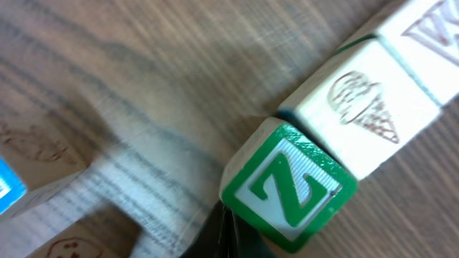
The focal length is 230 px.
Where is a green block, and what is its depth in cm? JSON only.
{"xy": [287, 187], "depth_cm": 6.7}
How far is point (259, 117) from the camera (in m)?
0.096
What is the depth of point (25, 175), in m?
0.075
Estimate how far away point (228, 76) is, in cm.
9.5
